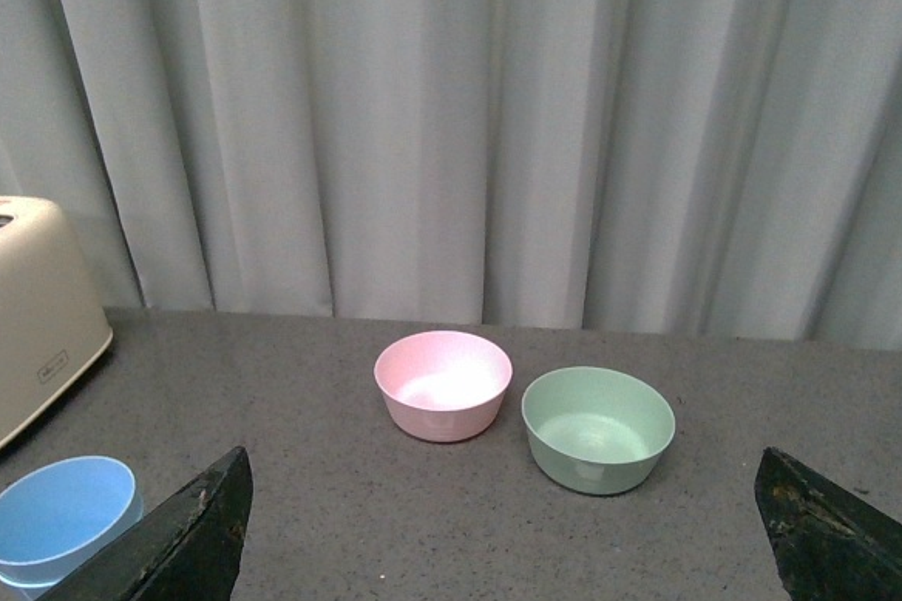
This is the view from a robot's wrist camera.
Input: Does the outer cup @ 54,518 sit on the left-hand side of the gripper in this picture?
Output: yes
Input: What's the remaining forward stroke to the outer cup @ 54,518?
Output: approx. 7.1 in
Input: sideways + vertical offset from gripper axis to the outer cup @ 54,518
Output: left 9.4 in; down 8.3 in
